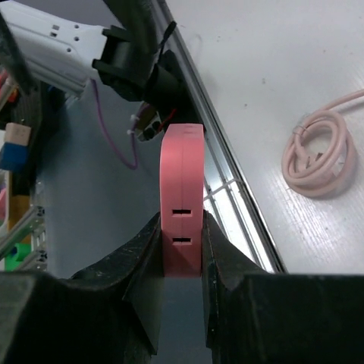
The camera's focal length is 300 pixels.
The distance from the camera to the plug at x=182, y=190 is 4.4 in.
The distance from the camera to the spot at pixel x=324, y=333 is 1.1 in.
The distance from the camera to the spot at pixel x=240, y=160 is 16.1 in.
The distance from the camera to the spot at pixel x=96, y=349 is 2.4 in.
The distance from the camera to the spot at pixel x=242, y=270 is 3.1 in.
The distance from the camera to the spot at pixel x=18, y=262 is 30.8 in.
